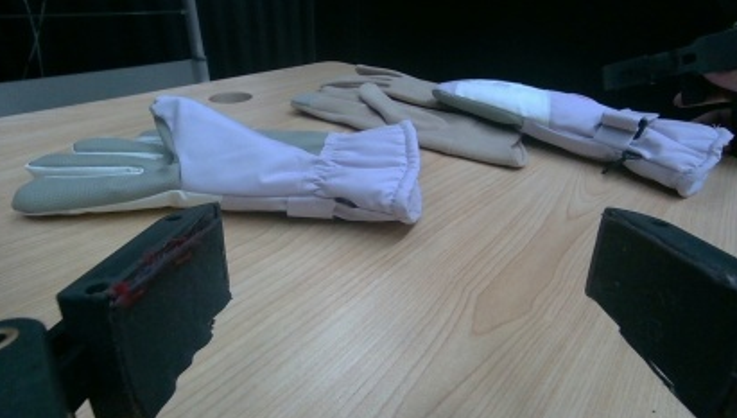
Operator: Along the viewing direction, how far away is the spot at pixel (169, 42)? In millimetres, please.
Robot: 857 millimetres, roughly.
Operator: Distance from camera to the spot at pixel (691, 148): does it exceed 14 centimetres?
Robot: Yes.
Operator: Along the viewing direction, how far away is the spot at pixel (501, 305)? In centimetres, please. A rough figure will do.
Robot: Depth: 18 centimetres.
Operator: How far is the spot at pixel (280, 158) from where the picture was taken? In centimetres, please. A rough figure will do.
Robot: Close to 23 centimetres.
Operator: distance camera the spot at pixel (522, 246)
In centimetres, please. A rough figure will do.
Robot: About 22 centimetres.
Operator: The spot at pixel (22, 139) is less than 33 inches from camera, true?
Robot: Yes.
